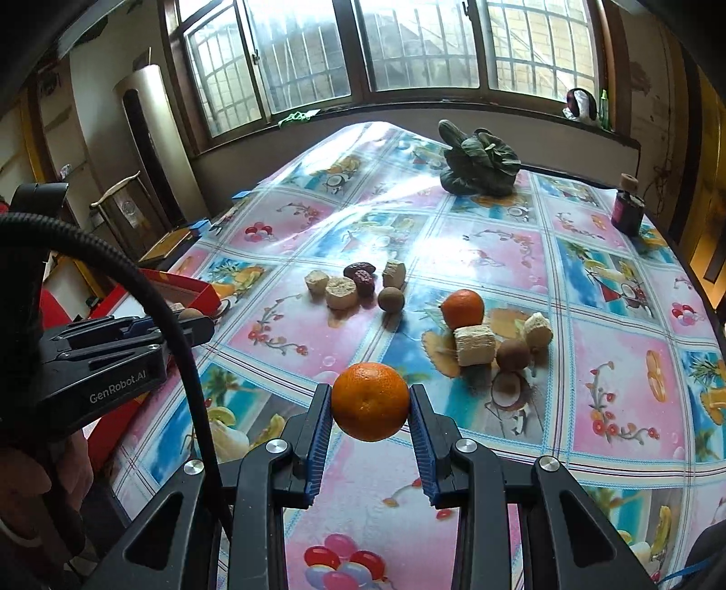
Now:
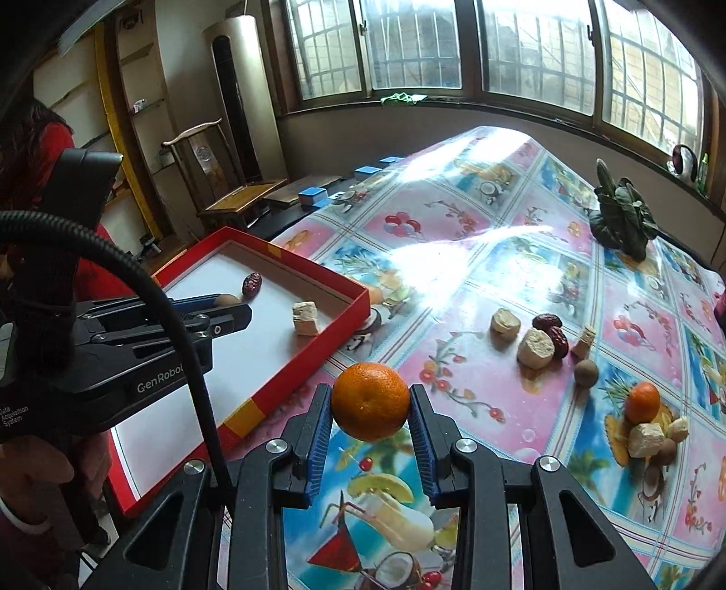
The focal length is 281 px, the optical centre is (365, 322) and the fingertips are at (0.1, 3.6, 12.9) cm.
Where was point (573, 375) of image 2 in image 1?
[378, 305]
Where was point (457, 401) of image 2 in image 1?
[272, 347]
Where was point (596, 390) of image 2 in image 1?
[412, 314]
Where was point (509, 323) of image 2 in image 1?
[315, 279]
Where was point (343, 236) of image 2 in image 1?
[215, 253]
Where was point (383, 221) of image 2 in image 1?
[244, 233]
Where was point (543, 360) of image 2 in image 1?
[344, 299]
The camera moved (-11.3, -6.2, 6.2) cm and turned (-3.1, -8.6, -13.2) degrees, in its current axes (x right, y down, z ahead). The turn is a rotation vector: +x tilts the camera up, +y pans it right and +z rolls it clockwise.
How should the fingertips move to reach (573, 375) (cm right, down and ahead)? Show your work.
Match in image 1: (378, 305)
Lens distortion: too large to triangulate
Depth by eye ≈ 18.0 cm
Right of the camera ≈ 17.0 cm
Down from the camera ≈ 4.3 cm
Offset = (right, down, depth) - fingertips = (17.0, 4.3, 18.0) - (0.1, 3.6, 12.9) = (16.9, 0.7, 5.1) cm
Between the fingers? no
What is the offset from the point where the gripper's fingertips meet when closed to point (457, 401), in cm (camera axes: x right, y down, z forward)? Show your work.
Match in image 1: (272, 347)
Lens distortion: too large to triangulate
Depth by eye ≈ 18.5 cm
Right of the camera ≈ 6.5 cm
Down from the camera ≈ 5.6 cm
Offset = (right, down, depth) - fingertips = (6.5, 5.6, 18.5) - (0.1, 3.6, 12.9) = (6.4, 2.0, 5.6) cm
Between the fingers? no
